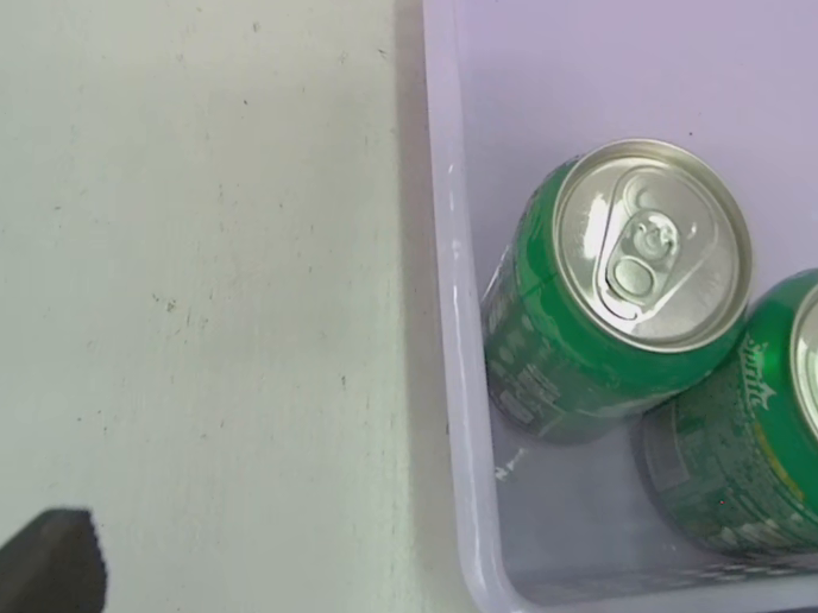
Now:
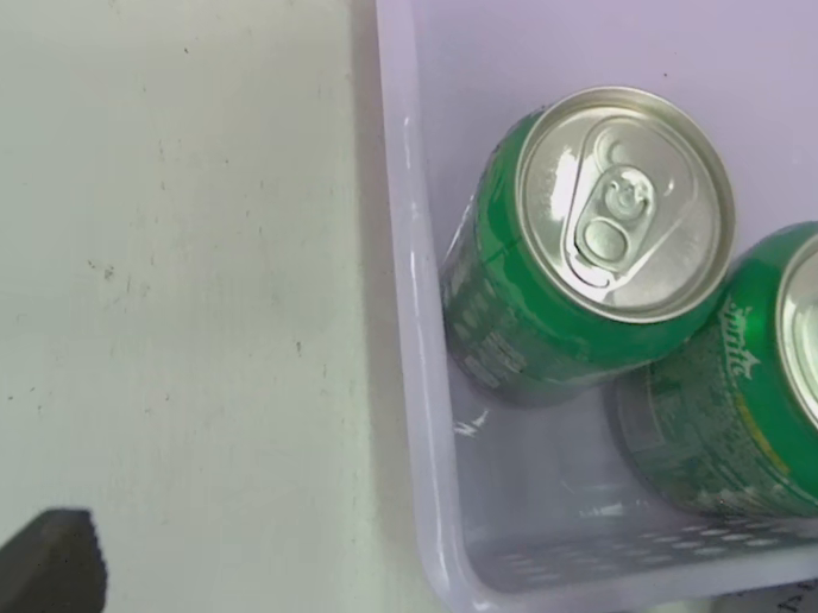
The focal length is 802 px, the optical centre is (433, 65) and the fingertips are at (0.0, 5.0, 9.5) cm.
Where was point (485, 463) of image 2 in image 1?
[519, 503]
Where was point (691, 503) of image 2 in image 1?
[714, 540]
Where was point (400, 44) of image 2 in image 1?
[446, 99]
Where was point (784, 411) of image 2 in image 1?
[798, 439]
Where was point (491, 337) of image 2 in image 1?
[527, 370]
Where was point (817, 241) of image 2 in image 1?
out of view
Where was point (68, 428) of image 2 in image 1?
[129, 450]
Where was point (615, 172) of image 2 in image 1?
[642, 216]
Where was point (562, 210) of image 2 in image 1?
[594, 249]
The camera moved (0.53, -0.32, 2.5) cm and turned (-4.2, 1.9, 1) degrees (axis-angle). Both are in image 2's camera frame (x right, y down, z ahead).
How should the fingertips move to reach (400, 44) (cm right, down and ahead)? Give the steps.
Match in image 1: (446, 99)
Lens distortion: small
Without the rotation = (446, 99) rotated by (4.2, -1.9, -1) degrees = (419, 40)
Shift in x = 419 - 400 = 19 px
Pixels from centre = 419 - 433 = -14 px
Depth = (focal length · move right - pixels from centre · move ahead) / shift = (802 · 0.53 - (-14) · 2.5) / 19 = (425.06 - (-35)) / 19 = 460.06 / 19 = 24.2 cm
Right of the camera = (x - centre x) · depth / focal length = (400 - 433) · 24.2 / 802 = -1.0 cm
Down from the camera = (y - centre y) · depth / focal length = (44 - 65) · 24.2 / 802 = -0.6 cm
From the fingertips = (right, down, depth) - fingertips = (-1.0, -0.6, 24.2) - (0.0, 5.0, 9.5) = (-1.0, -5.6, 14.7) cm
Would closing now pinch that exact spot? no
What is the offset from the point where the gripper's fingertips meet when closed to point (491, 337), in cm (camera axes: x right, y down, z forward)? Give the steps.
Match in image 1: (527, 370)
Lens distortion: small, but non-square pixels can throw off triangulation
Depth ≈ 21.5 cm
Right of the camera ≈ 1.5 cm
Down from the camera ≈ 6.8 cm
From the fingertips = (right, down, depth) - fingertips = (1.5, 6.8, 21.5) - (0.0, 5.0, 9.5) = (1.5, 1.8, 12.0) cm
Would closing now pinch that exact spot? no
